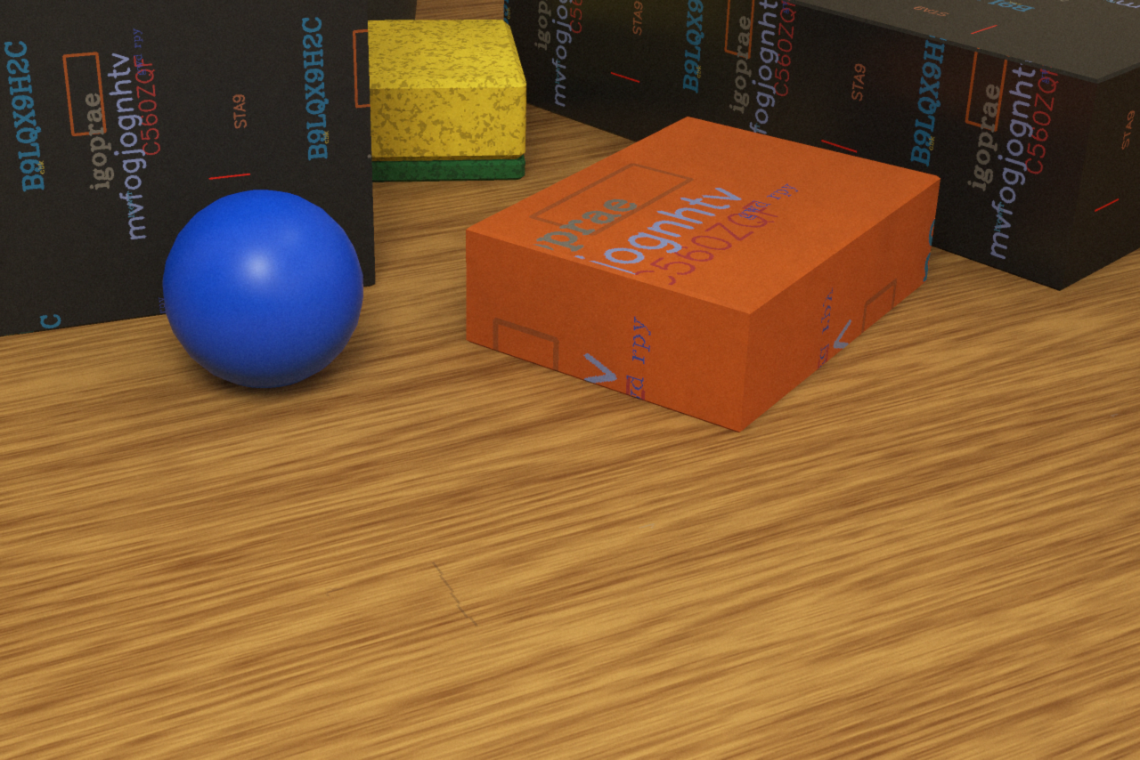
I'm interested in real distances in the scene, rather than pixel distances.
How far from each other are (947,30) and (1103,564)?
0.172 m

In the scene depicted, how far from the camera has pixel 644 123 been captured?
0.515 metres

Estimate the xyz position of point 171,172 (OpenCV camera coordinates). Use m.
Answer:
(-0.091, -0.048, 0.390)

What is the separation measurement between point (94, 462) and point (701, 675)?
135mm

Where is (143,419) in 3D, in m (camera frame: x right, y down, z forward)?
(-0.090, 0.008, 0.361)

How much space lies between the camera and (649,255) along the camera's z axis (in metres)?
0.371

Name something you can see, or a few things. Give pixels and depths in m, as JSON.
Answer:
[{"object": "ball", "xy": [263, 288], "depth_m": 0.348}]

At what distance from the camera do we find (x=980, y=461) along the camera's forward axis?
35.4 cm

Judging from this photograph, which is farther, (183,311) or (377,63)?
(377,63)

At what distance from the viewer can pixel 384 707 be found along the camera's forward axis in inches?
10.96

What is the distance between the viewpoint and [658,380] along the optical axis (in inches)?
14.51

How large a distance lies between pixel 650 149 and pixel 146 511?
16.7 cm

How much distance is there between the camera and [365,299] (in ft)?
1.367

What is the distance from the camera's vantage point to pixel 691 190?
40.7 centimetres

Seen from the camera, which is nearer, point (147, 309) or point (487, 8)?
point (147, 309)

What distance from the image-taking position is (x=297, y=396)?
0.372 m

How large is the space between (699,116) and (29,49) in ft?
0.666

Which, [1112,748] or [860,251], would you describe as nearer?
[1112,748]
